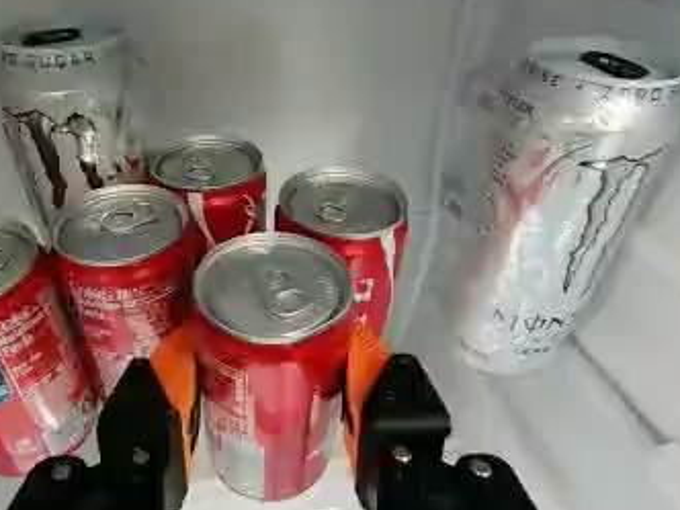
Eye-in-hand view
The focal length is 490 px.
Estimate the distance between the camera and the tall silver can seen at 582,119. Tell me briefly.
0.174 meters or so.
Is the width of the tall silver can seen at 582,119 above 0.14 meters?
no
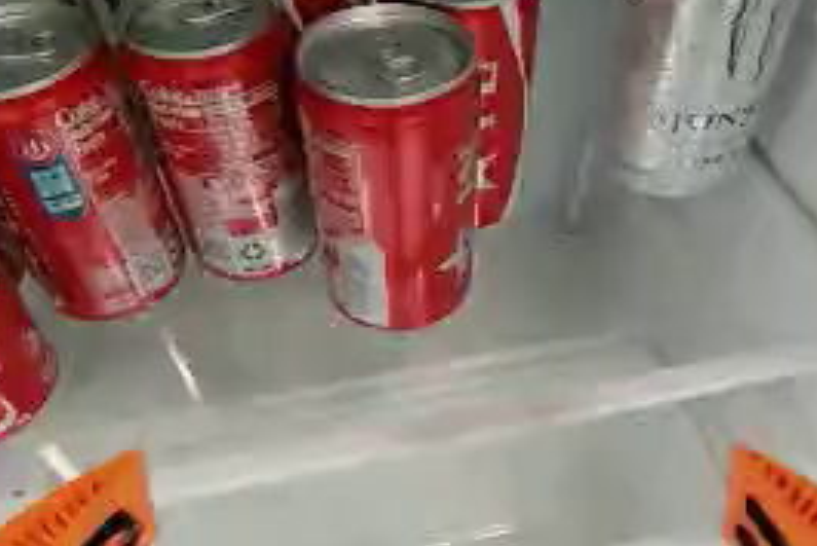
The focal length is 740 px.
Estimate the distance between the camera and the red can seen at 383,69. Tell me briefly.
0.214 meters or so.
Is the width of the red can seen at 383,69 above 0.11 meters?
no
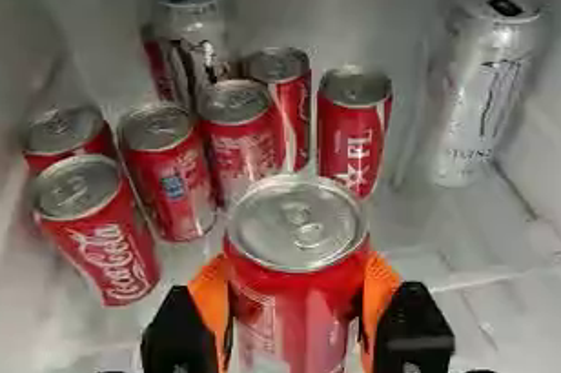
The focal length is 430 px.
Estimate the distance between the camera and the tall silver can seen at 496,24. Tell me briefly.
0.282 meters or so.
